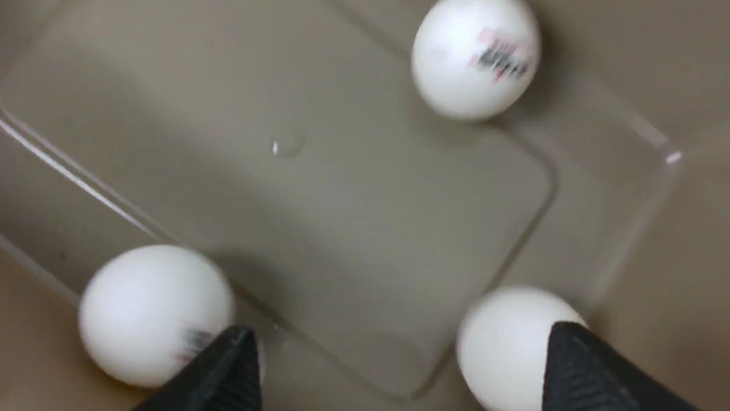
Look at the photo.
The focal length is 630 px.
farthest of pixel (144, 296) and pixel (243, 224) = pixel (243, 224)
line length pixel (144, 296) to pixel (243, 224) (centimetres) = 4.8
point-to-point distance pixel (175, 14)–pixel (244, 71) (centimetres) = 3.0
